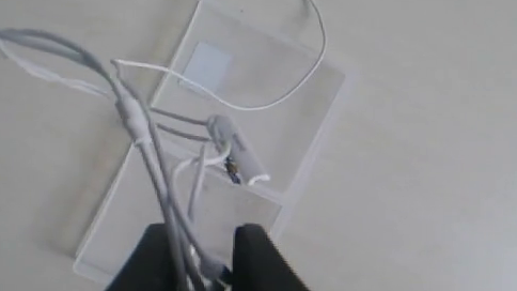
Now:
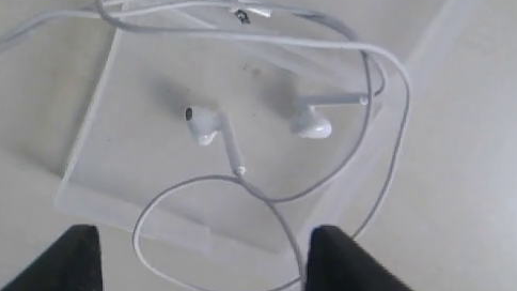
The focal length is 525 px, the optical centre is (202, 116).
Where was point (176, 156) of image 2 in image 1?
hidden
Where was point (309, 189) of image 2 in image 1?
hidden
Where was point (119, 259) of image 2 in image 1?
out of view
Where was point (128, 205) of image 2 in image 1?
hidden
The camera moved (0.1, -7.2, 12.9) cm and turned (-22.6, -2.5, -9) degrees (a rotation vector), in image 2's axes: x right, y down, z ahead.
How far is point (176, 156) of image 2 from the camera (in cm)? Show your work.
Same point in image 1: hidden, so can't triangulate
Estimated depth ≈ 22.7 cm
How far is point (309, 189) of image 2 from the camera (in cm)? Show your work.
Same point in image 1: hidden, so can't triangulate
Estimated depth ≈ 23.3 cm
